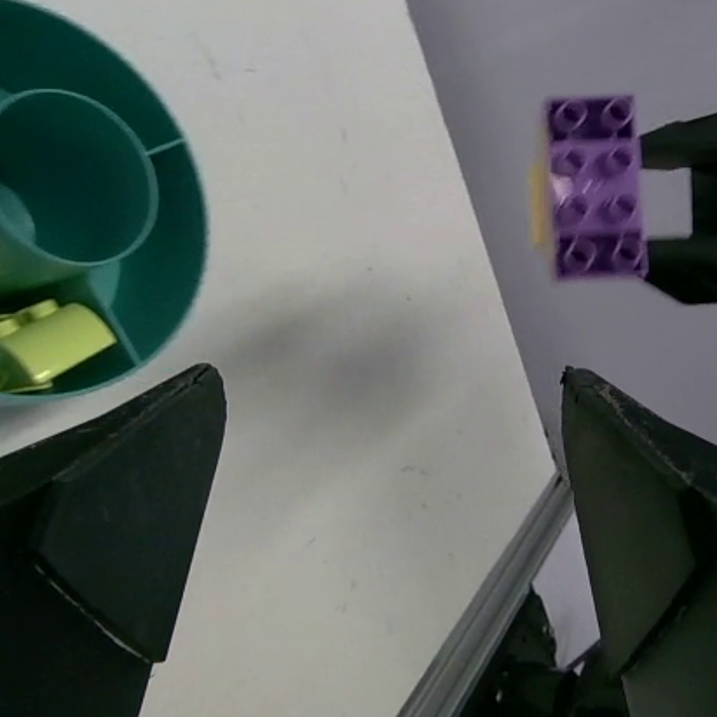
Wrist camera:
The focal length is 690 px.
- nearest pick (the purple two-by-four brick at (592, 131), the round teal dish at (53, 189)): the purple two-by-four brick
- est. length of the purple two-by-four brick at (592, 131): 6.0 centimetres
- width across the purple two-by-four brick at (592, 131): 3.1 centimetres
